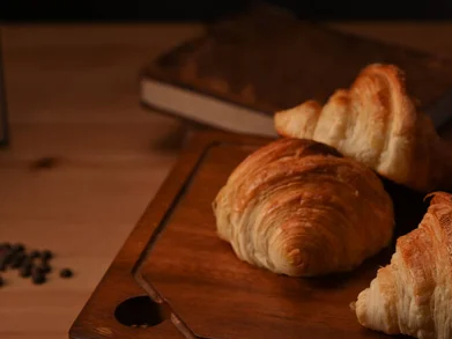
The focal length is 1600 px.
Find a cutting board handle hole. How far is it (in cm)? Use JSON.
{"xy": [140, 312], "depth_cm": 94.0}
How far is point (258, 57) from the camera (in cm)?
121.1
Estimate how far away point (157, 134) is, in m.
1.233
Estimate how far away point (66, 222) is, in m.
1.120
